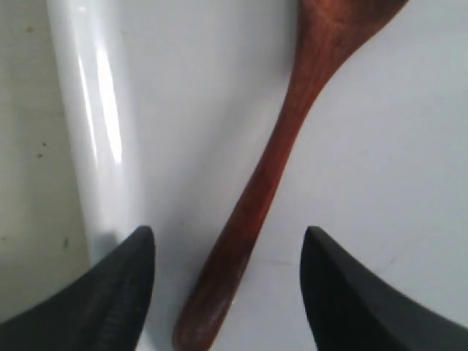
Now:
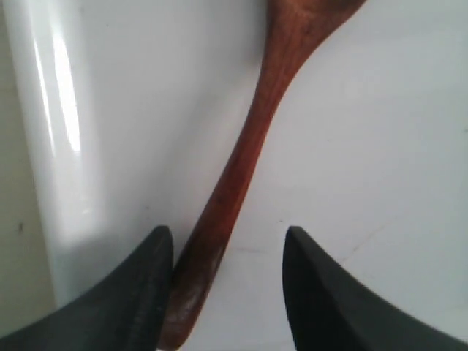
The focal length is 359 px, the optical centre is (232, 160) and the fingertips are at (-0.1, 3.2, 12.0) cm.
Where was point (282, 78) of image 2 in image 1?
[311, 89]
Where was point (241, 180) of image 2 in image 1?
[267, 188]
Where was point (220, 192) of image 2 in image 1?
[245, 200]
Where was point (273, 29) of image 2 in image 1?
[303, 41]
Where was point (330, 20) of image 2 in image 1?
[361, 32]
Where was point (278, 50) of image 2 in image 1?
[308, 62]
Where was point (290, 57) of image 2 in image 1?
[320, 68]
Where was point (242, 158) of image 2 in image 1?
[269, 166]
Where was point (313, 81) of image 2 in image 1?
[344, 90]
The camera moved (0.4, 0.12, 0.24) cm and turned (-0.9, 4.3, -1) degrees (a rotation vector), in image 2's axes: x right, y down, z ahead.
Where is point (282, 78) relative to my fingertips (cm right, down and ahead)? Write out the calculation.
Same point in image 1: (311, 89)
Lens distortion: small
With the camera's turn undone = (311, 89) rotated by (0.9, -4.3, 1) degrees = (285, 85)
Disparity in y = 85 - 78 = 7 px, too small to triangulate
Estimated depth: about 11.8 cm
Right of the camera = (x - centre x) * depth / focal length = (282 - 232) * 11.8 / 359 = 1.6 cm
Down from the camera = (y - centre y) * depth / focal length = (78 - 160) * 11.8 / 359 = -2.7 cm
From the fingertips = (right, down, depth) - fingertips = (1.6, -2.7, 11.8) - (-0.1, 3.2, 12.0) = (1.7, -5.9, -0.2) cm
Between the fingers? no
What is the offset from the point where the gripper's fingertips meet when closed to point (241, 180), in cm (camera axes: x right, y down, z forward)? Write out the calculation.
Same point in image 1: (267, 188)
Lens distortion: small
With the camera's turn undone = (267, 188) rotated by (0.9, -4.3, 1) degrees = (239, 183)
Disparity in y = 183 - 180 = 3 px, too small to triangulate
Estimated depth: about 11.7 cm
Right of the camera = (x - centre x) * depth / focal length = (241 - 232) * 11.7 / 359 = 0.3 cm
Down from the camera = (y - centre y) * depth / focal length = (180 - 160) * 11.7 / 359 = 0.7 cm
From the fingertips = (right, down, depth) - fingertips = (0.3, 0.7, 11.7) - (-0.1, 3.2, 12.0) = (0.4, -2.5, -0.3) cm
Between the fingers? no
